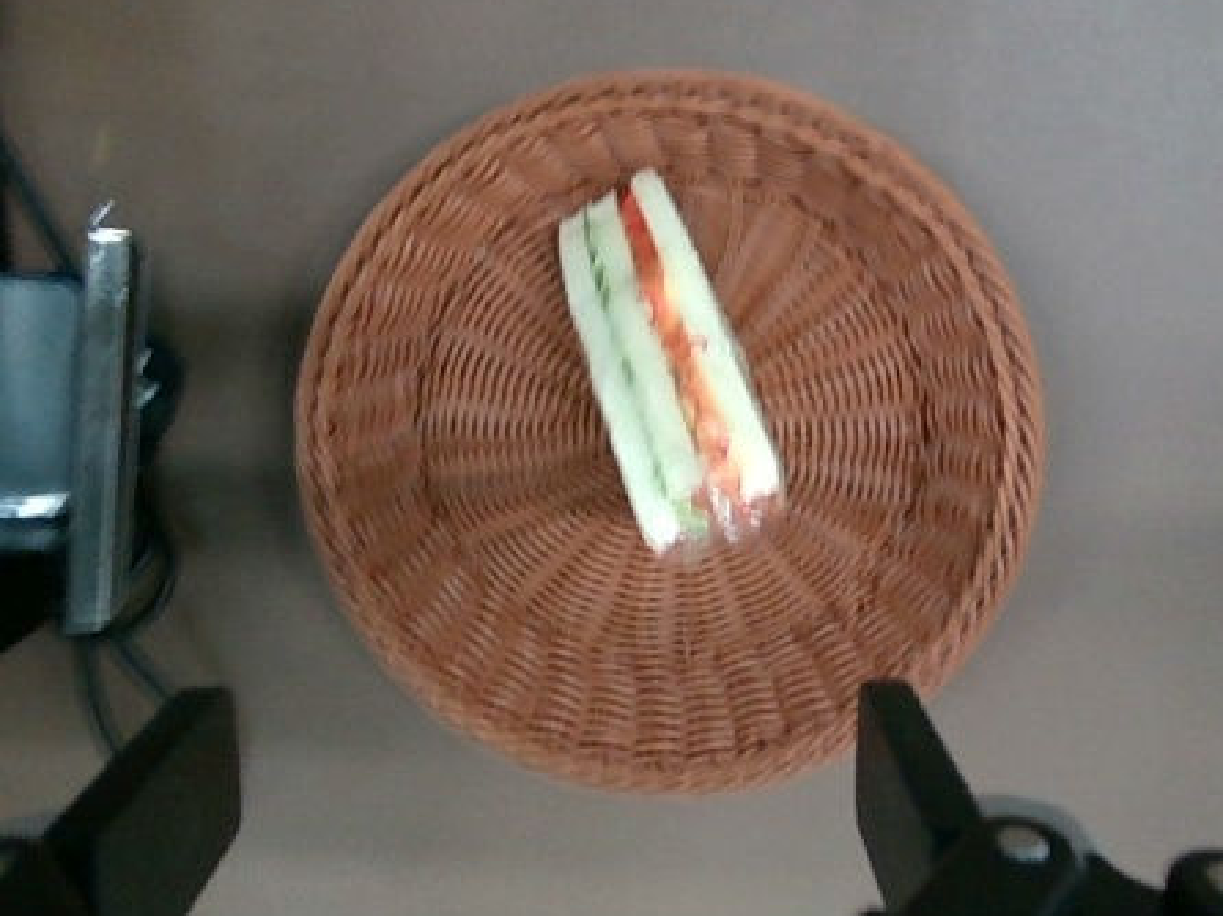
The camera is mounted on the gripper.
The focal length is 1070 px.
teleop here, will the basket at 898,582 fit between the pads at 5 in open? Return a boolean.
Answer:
false
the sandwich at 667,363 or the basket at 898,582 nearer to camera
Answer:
sandwich
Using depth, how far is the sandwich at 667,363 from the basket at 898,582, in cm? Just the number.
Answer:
16.0
